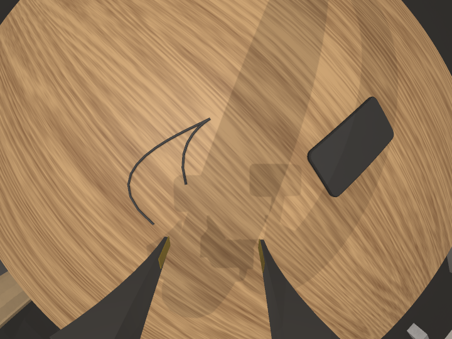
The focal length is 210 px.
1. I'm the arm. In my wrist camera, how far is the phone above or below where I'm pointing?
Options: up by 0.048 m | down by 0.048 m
up by 0.048 m
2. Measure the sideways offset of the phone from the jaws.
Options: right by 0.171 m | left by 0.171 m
right by 0.171 m
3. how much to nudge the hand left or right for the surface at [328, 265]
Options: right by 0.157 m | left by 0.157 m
right by 0.157 m
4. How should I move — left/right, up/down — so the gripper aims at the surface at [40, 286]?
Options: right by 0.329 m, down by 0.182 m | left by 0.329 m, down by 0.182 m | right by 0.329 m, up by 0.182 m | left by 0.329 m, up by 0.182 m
left by 0.329 m, down by 0.182 m
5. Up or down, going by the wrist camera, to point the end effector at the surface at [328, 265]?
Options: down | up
down
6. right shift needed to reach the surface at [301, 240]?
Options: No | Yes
Yes
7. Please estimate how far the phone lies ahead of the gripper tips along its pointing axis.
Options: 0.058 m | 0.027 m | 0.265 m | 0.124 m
0.124 m
